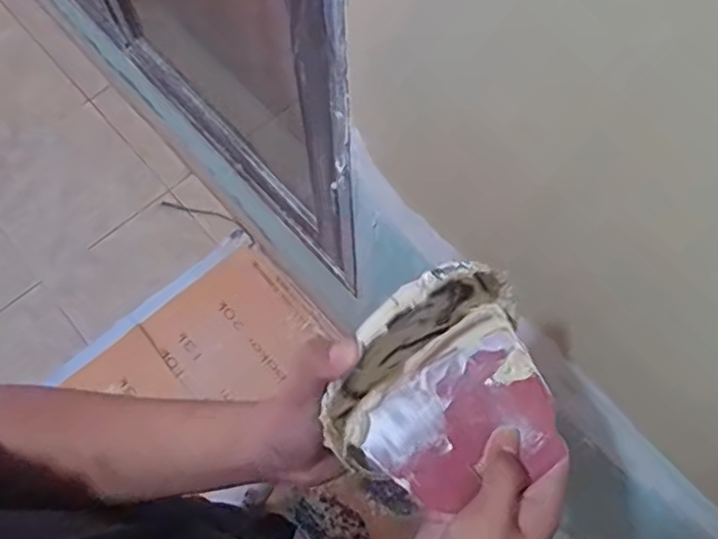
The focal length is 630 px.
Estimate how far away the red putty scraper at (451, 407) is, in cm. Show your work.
Endpoints: (368, 464), (534, 365)
True span ≈ 11.8 cm
Apparent span = √((534 - 368)² + (464 - 365)²) = 193 px
Distance from the camera = focal length · true span / apparent span = 630 · 11.8 / 193 = 38.5 cm
